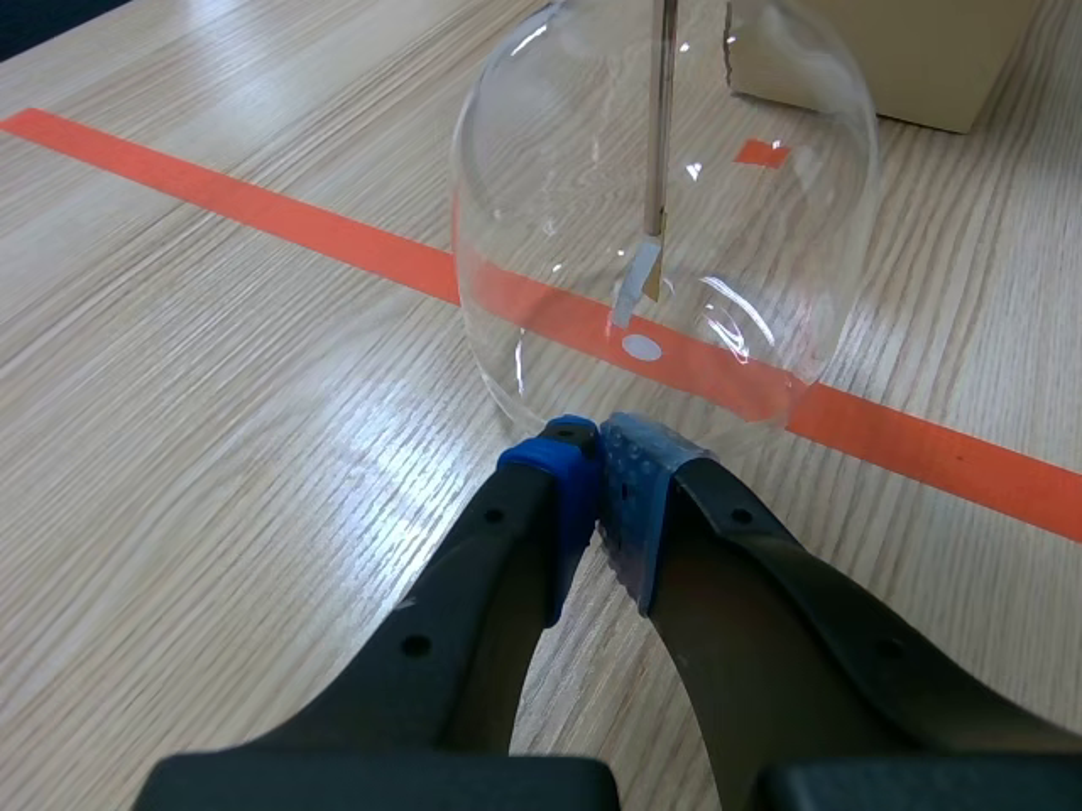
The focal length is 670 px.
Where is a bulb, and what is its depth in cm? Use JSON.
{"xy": [694, 316], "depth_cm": 20.0}
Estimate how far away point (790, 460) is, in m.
0.17
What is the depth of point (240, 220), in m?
0.25
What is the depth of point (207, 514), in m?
0.17
